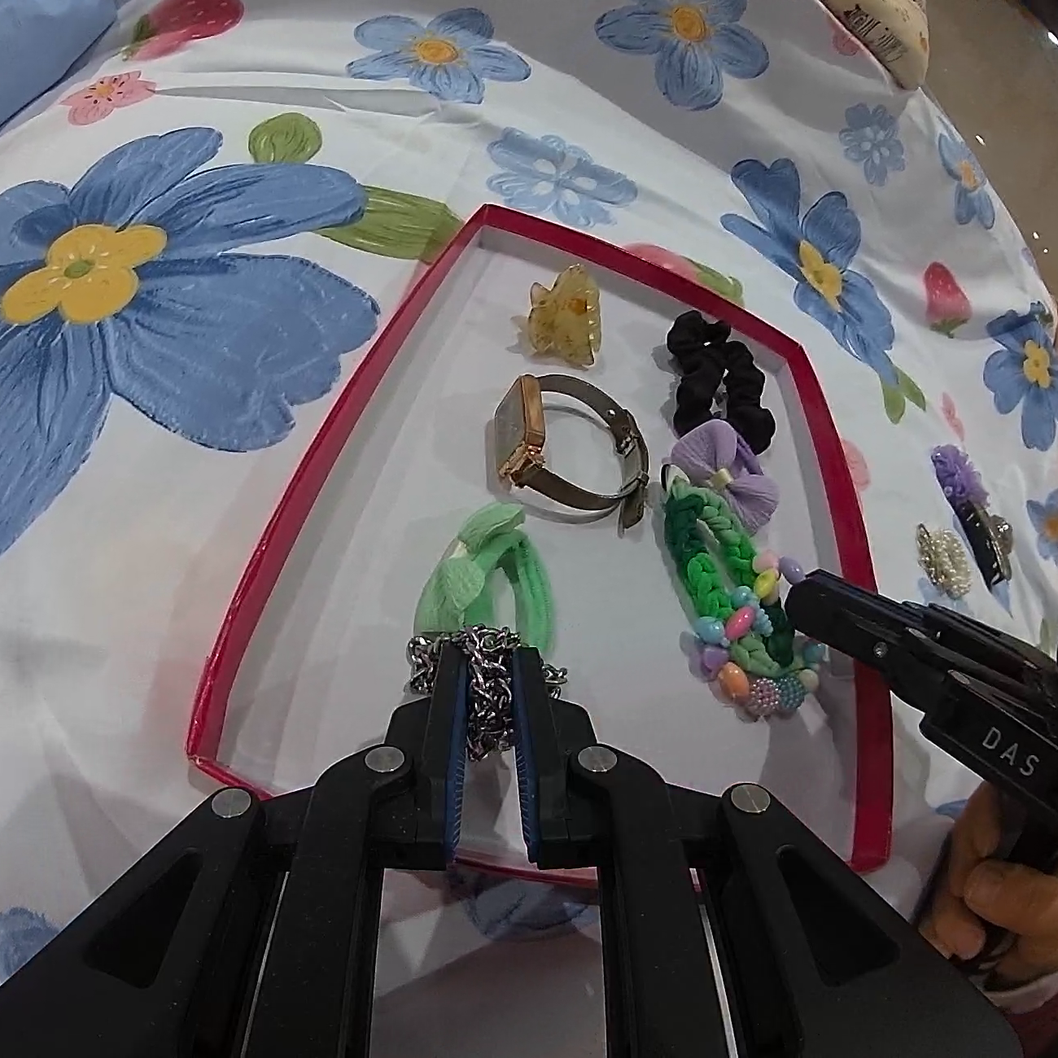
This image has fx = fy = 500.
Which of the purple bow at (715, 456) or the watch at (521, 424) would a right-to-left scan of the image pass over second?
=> the watch
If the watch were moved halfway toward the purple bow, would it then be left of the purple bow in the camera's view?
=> yes
